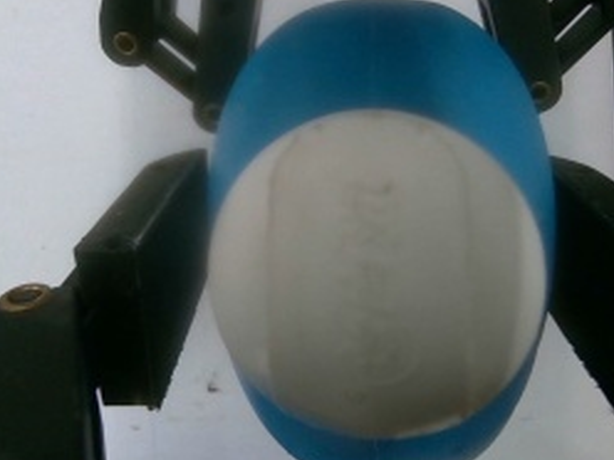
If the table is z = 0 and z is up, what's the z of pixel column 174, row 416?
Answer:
Its height is 0.000 m.
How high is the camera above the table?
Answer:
The camera is at 0.338 m.
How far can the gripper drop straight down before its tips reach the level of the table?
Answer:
The tips are 0.224 m up.
